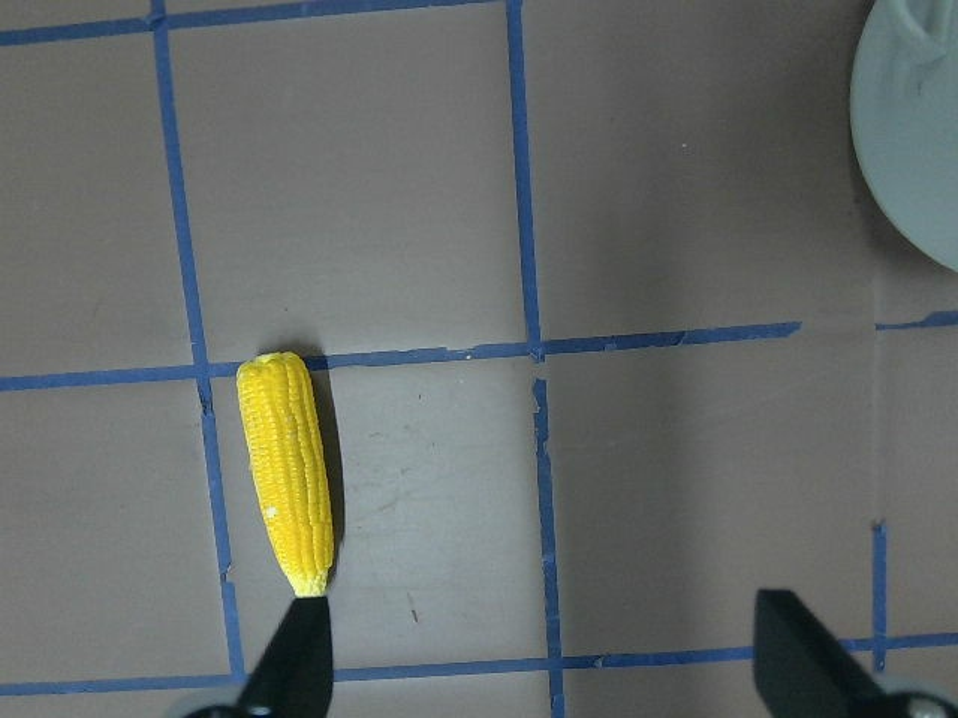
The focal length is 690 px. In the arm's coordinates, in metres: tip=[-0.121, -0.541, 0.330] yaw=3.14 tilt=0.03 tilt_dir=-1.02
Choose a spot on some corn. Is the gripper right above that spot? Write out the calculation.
Corn: at (280, 425)
Where the gripper would land: (512, 399)
Gap right in the image ≈ -0.156 m
Gap up in the image ≈ -0.009 m
Image right, in the arm's axes = (cos(yaw), sin(yaw)) = (cos(3.14), sin(3.14)) = (-1.000, 0.002)
Image up, in the arm's axes = (-sin(yaw), cos(yaw)) = (-0.002, -1.000)
Move = gap right × image right + gap up × image up = -0.156 × (-1.000, 0.002) + (-0.009) × (-0.002, -1.000) = (0.156, 0.009) m
Target = tip + move = (-0.121, -0.541) + (0.156, 0.009) = (0.035, -0.532) m
Length of the move = √(0.156² + 0.009²) = 0.156 m
Lined up (within 0.02 m)? 0.156 ≥ 0.02, so no
